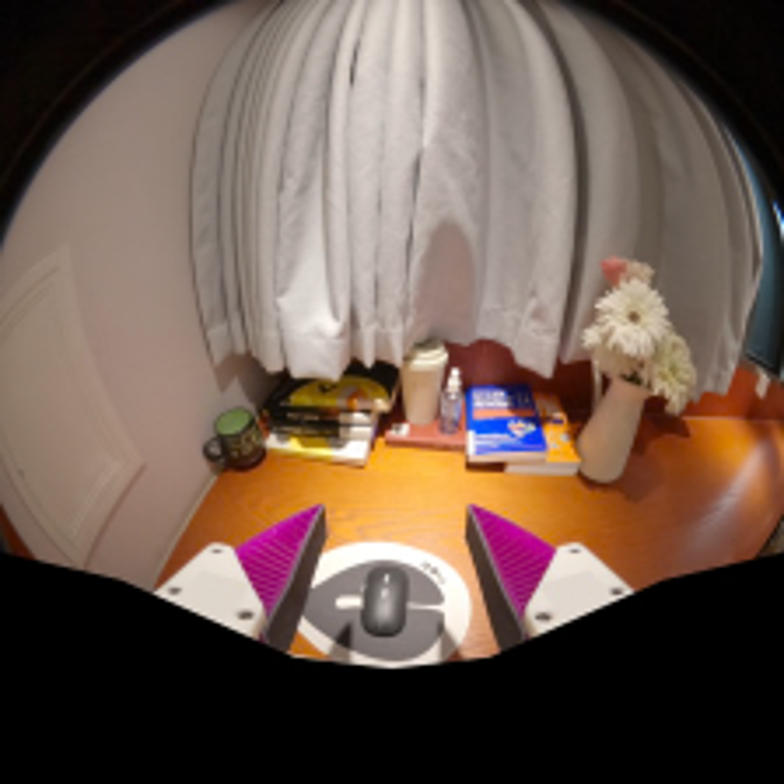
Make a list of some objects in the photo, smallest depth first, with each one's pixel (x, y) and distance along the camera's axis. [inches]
- white flower: [631, 320]; 12.1 in
- black computer mouse: [386, 593]; 12.7 in
- round mouse pad: [439, 610]; 12.8 in
- white flower: [614, 365]; 14.0 in
- white flower vase: [607, 439]; 17.4 in
- dark green mug: [239, 439]; 20.0 in
- orange book: [561, 449]; 20.0 in
- white travel cup: [425, 369]; 20.8 in
- clear spray bottle: [449, 397]; 21.2 in
- blue book: [502, 421]; 22.2 in
- black book: [306, 428]; 23.1 in
- red book: [414, 435]; 23.2 in
- black book: [281, 414]; 23.6 in
- black book: [362, 390]; 23.7 in

